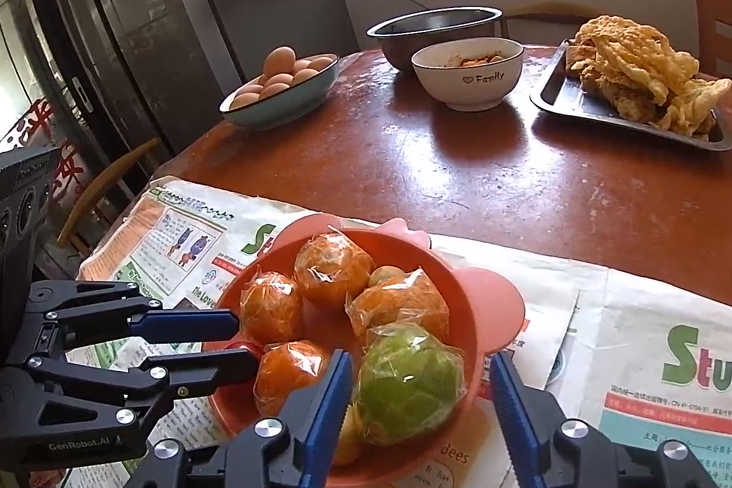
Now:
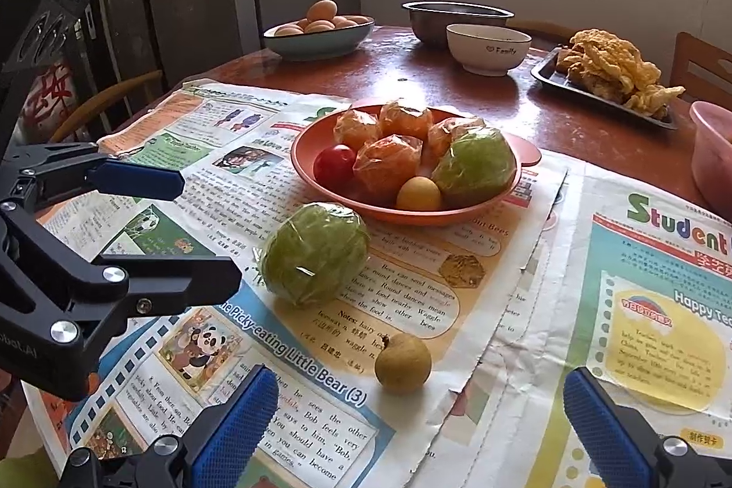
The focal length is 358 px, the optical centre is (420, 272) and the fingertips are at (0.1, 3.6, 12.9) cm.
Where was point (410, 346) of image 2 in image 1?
out of view
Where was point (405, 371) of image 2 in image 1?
out of view
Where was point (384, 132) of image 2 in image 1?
[300, 305]
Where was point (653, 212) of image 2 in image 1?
[703, 356]
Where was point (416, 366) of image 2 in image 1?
out of view
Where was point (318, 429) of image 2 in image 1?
out of view
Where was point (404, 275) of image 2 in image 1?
out of view
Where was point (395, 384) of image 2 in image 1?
out of view
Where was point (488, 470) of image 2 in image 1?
out of view
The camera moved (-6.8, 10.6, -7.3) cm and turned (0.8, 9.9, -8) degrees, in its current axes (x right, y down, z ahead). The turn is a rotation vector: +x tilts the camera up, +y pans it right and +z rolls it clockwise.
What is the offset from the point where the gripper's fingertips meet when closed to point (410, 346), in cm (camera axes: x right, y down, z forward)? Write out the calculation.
Match in image 1: out of view, so can't triangulate
Depth ≈ 13.8 cm
Right of the camera = (x - centre x) · depth / focal length = (410 - 420) · 13.8 / 358 = -0.4 cm
Down from the camera = (y - centre y) · depth / focal length = (346 - 272) · 13.8 / 358 = 2.9 cm
Offset = (right, down, depth) - fingertips = (-0.4, 2.9, 13.8) - (0.1, 3.6, 12.9) = (-0.5, -0.7, 0.9) cm
Would the fingertips close on that exact spot? maybe
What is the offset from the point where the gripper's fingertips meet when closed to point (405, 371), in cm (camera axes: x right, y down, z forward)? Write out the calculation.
Match in image 1: out of view, so can't triangulate
Depth ≈ 13.3 cm
Right of the camera = (x - centre x) · depth / focal length = (405 - 420) · 13.3 / 358 = -0.6 cm
Down from the camera = (y - centre y) · depth / focal length = (371 - 272) · 13.3 / 358 = 3.7 cm
Offset = (right, down, depth) - fingertips = (-0.6, 3.7, 13.3) - (0.1, 3.6, 12.9) = (-0.7, 0.1, 0.4) cm
Would the fingertips close on that exact spot? yes
